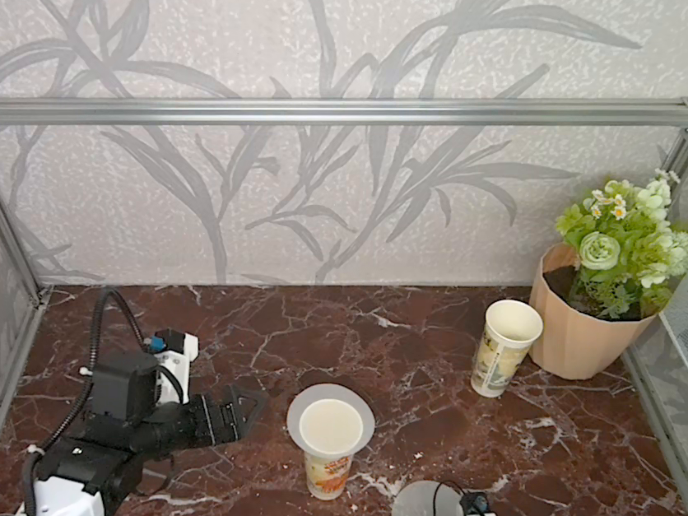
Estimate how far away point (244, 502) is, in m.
0.94
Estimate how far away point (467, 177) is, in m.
1.09
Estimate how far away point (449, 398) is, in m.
1.07
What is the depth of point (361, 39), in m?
0.90
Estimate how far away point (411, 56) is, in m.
0.92
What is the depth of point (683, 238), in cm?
87.7
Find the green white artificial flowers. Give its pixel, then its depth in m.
(629, 251), 0.879 m
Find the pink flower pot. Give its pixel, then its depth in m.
(568, 340), 0.993 m
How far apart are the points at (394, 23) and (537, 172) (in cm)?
38.1
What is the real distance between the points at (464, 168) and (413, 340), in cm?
32.5
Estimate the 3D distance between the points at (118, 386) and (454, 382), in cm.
67.4
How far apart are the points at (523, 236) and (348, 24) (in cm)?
54.5
